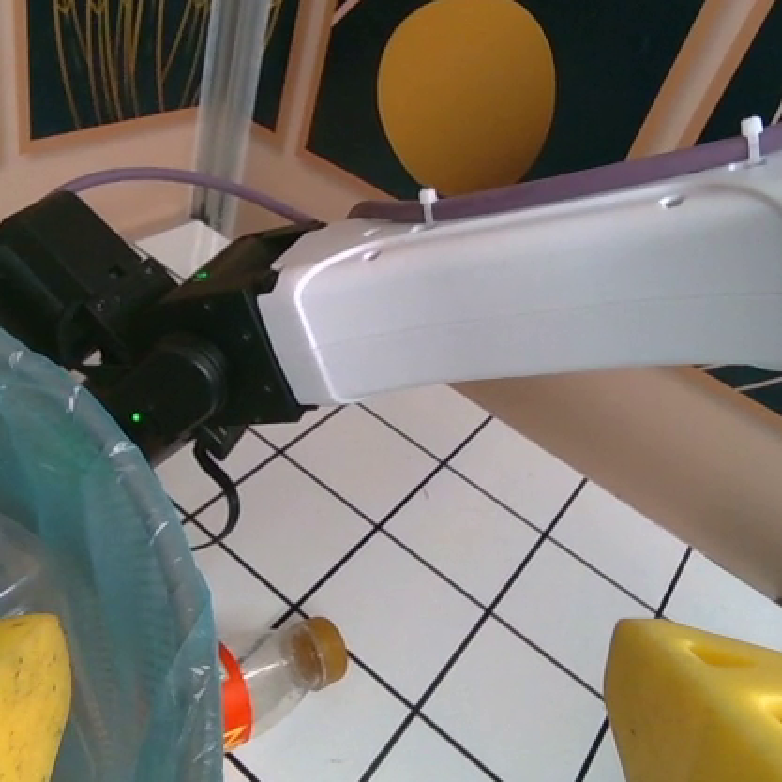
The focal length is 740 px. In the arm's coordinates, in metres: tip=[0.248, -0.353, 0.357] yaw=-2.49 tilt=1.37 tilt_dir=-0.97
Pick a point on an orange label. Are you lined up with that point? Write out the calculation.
Orange label: pixel (237, 698)
Going straight down, the gripper lands: below the picture
Error right in the picture: about 0.018 m
Error up in the picture: about 0.147 m
Picture right, in the arm's axes = (cos(yaw), sin(yaw)) = (cos(-2.49), sin(-2.49)) = (-0.795, -0.606)
Picture up, in the arm's axes = (-sin(yaw), cos(yaw)) = (0.606, -0.795)
Move = error right * picture right + error up * picture up = 0.018 * (-0.795, -0.606) + 0.147 * (0.606, -0.795) = (0.075, -0.128) m
New position = tip + move = (0.248, -0.353) + (0.075, -0.128) = (0.323, -0.481) m
Distance to move = sqrt(0.075^2 + (-0.128)^2) = 0.148 m
Lined up (within 0.02 m)? 0.148 >= 0.02, so no
